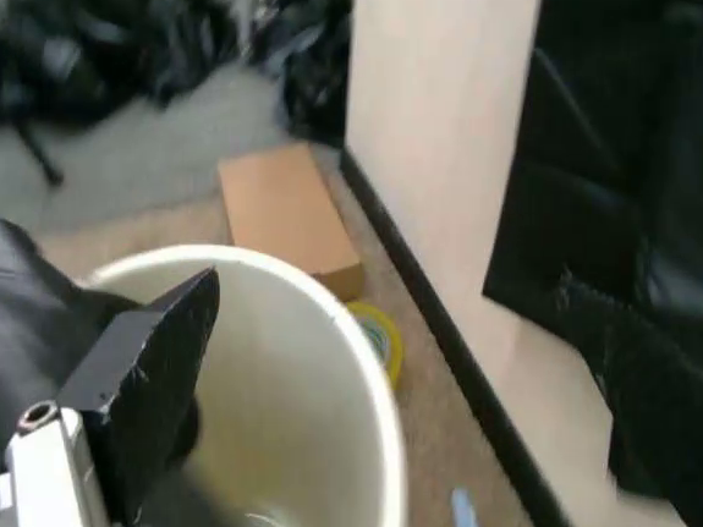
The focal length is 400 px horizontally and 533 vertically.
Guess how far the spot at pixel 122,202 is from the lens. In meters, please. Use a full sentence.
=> The camera is separated from the spot at pixel 122,202 by 0.800 meters.
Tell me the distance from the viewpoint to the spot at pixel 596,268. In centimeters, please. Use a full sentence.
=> The spot at pixel 596,268 lies at roughly 27.3 centimeters from the camera.
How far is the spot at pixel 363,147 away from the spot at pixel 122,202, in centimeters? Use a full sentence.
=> Measured point to point, the spot at pixel 363,147 and the spot at pixel 122,202 are 49.8 centimeters apart.
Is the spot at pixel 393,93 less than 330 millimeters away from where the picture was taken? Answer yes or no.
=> no
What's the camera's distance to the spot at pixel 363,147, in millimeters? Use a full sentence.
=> In camera coordinates, the spot at pixel 363,147 has a depth of 761 millimeters.
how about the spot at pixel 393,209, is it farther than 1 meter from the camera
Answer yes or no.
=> no
